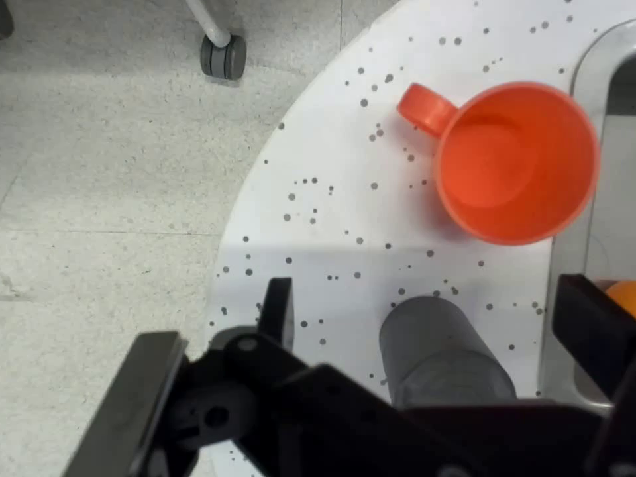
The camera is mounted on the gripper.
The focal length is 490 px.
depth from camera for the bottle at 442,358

Looks like 15.9 cm.

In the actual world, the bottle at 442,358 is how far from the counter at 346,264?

Somewhere around 7.5 cm.

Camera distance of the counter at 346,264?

It's roughly 22.3 cm from the lens.

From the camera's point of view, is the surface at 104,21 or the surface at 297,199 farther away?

the surface at 104,21

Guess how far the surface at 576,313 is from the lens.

Maybe 14.4 cm.

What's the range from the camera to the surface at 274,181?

It's 21.8 cm away.

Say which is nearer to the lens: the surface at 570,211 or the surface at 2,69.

The surface at 570,211 is closer to the camera.

